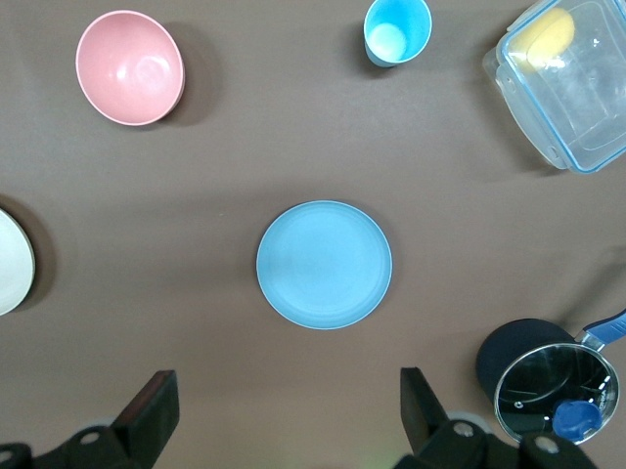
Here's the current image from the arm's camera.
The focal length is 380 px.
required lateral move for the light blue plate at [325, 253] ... right
